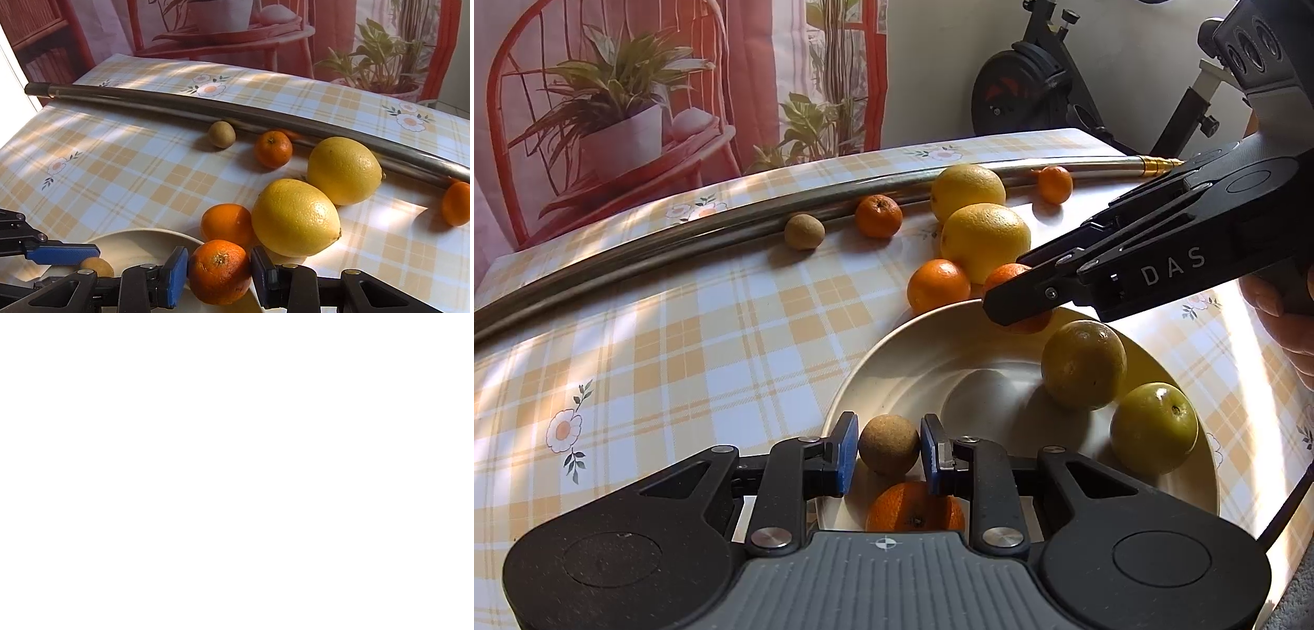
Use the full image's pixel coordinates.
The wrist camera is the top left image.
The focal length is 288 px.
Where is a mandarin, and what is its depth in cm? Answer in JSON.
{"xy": [219, 271], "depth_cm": 12.4}
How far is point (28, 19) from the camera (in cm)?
45.9
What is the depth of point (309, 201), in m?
0.178
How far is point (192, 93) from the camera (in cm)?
38.0
